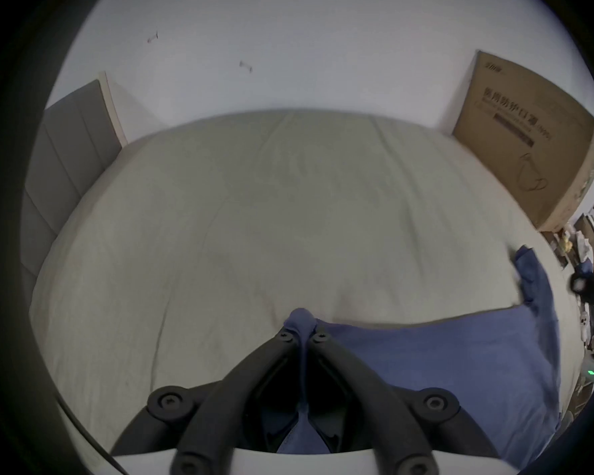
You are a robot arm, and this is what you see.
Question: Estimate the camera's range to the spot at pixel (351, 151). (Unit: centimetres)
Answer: The depth is 35.9 cm.

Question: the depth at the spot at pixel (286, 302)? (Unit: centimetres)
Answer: Close to 17.5 cm.

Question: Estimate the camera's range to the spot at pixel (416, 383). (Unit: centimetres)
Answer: Looks like 11.4 cm.

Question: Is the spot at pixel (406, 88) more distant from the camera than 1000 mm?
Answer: No.

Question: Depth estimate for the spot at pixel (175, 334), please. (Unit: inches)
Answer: It's about 5.9 in away.

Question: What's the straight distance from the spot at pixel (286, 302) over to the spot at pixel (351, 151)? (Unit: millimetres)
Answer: About 328 mm.

